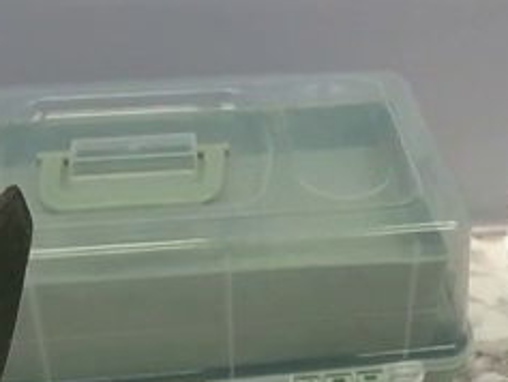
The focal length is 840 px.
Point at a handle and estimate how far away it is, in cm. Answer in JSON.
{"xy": [144, 168], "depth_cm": 53.1}
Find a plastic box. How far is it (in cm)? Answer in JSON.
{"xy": [245, 290], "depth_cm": 48.9}
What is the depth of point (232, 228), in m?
0.483
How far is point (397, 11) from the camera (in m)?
0.687
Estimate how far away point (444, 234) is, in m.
0.497
